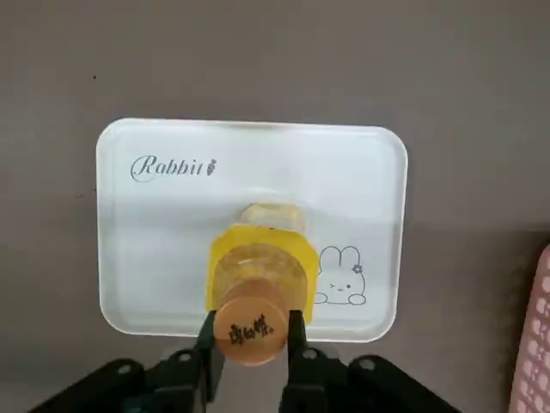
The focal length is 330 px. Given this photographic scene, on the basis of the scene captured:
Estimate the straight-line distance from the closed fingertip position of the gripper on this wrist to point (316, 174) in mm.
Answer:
205

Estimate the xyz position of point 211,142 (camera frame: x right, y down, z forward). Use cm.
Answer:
(-6.4, -6.5, 33.1)

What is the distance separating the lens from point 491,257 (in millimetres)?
344

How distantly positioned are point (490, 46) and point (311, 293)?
1.007ft

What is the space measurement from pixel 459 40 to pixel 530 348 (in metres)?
0.313

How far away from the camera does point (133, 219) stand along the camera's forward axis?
339 mm

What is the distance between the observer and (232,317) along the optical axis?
0.132 m

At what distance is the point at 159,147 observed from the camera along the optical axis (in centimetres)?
33.1

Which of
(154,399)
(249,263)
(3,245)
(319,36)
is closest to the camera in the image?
(154,399)

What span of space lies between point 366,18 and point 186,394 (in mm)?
345

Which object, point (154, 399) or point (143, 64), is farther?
point (143, 64)

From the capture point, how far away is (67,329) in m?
0.354

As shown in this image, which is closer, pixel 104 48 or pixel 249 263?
pixel 249 263

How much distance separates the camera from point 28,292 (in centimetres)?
35.0

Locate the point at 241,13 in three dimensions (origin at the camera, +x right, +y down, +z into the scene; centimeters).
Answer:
(-3.4, -18.7, 31.8)

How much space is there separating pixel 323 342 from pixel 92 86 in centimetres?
35.3

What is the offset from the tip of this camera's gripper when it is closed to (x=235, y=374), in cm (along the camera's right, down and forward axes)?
(-3.5, 12.6, 20.4)

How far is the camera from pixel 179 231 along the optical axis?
341 mm

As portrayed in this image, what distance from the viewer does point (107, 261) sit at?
0.344m

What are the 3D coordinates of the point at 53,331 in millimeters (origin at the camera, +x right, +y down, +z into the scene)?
(-239, 133, 355)

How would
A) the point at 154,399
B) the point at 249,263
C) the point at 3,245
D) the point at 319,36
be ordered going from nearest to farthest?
the point at 154,399, the point at 249,263, the point at 319,36, the point at 3,245

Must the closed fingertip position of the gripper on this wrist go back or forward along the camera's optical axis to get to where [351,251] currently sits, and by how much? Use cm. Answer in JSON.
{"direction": "forward", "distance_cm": 18.7}

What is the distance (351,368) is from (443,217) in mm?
282

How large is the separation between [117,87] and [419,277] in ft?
1.190

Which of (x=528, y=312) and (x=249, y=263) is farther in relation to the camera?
(x=528, y=312)

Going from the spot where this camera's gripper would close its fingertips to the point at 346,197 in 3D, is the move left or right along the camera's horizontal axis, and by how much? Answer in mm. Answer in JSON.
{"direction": "right", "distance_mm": 80}

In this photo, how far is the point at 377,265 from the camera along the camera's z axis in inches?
13.54
